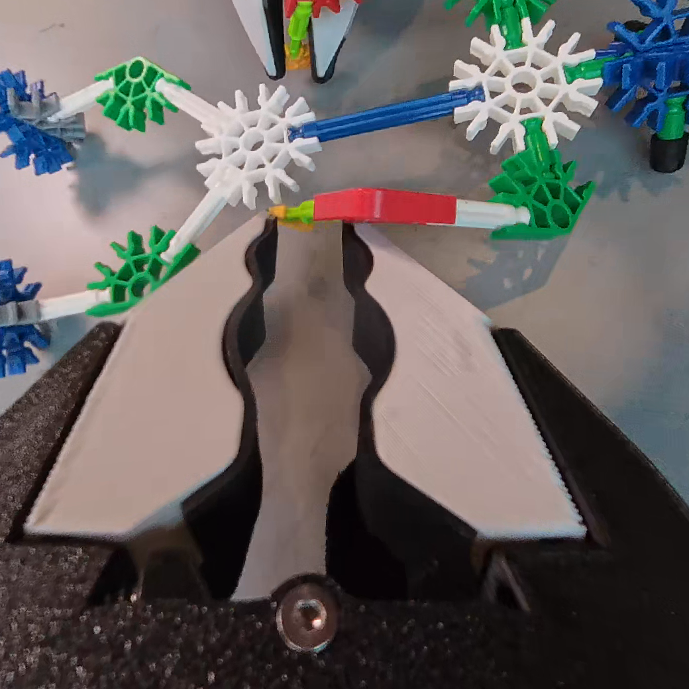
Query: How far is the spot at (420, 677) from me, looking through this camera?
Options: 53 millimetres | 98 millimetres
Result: 53 millimetres
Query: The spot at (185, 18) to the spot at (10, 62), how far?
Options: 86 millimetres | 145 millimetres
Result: 86 millimetres
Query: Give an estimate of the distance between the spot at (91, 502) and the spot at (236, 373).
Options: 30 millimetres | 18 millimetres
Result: 30 millimetres
